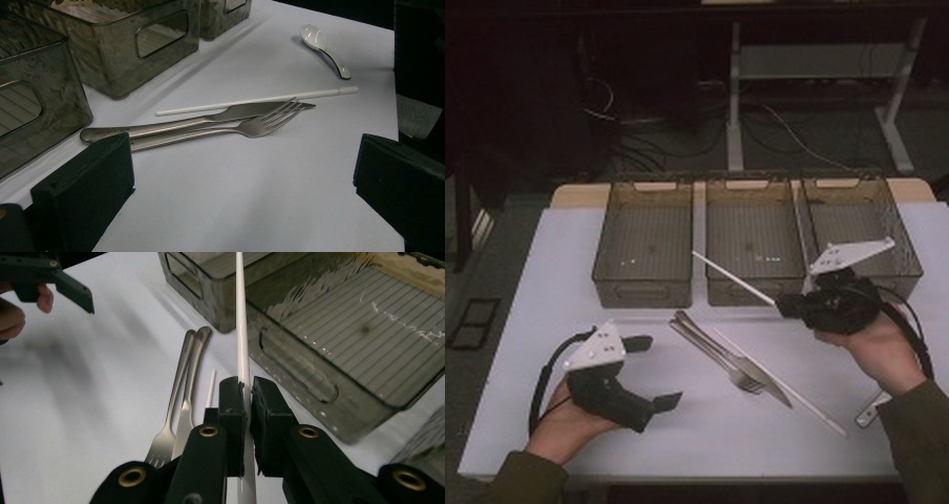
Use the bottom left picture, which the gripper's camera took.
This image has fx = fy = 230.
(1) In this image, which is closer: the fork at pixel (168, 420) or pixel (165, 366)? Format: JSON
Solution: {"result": "fork at pixel (168, 420)"}
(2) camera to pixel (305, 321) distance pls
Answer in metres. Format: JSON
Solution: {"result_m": 0.279}
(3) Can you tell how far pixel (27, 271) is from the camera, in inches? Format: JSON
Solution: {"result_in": 7.6}
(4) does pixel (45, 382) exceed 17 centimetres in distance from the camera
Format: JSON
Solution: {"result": true}
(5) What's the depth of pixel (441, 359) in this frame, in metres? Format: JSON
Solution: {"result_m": 0.234}
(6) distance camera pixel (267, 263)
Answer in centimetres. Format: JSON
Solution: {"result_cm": 23.3}
